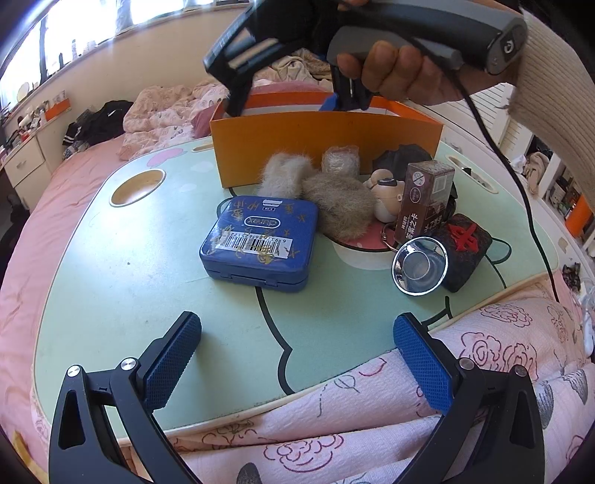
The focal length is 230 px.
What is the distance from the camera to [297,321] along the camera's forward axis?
13.4cm

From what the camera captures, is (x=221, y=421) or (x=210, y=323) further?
(x=210, y=323)

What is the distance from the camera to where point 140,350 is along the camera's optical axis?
0.112 metres

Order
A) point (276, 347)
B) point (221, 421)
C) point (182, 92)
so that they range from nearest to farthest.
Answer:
1. point (221, 421)
2. point (276, 347)
3. point (182, 92)

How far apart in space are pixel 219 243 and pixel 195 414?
0.105 meters

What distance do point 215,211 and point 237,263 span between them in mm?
89

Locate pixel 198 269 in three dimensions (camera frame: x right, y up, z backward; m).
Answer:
(-0.072, -0.012, -0.157)

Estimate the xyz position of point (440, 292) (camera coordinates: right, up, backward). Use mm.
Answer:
(108, -30, -149)

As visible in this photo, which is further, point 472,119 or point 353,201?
point 472,119

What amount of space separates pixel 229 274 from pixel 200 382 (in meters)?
0.070

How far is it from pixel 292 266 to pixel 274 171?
0.092 metres

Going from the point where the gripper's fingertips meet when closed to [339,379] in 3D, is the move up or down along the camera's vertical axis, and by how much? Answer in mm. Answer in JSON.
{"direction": "down", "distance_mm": 31}

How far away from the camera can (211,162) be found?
10.45 inches

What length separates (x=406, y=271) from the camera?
14.4 centimetres

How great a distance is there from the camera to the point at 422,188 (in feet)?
0.427

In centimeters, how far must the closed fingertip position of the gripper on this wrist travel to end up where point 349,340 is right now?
3.5

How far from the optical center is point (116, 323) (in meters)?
0.122

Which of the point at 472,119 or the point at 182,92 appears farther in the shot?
the point at 182,92

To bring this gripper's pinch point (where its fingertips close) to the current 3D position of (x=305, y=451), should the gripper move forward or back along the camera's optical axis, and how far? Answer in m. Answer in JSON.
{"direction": "back", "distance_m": 0.054}

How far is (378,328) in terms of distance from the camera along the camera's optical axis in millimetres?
132

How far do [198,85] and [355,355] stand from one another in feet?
4.281

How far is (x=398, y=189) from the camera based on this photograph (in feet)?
0.553

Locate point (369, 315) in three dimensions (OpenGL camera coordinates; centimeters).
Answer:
(4.5, -4.0, -13.7)

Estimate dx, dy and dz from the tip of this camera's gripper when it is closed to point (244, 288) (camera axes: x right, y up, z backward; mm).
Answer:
(-35, 11, -18)

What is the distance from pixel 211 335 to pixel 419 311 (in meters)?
0.136

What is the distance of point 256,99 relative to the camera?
0.266 metres

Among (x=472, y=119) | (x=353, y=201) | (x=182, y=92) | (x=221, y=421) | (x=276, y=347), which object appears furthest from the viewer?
(x=182, y=92)
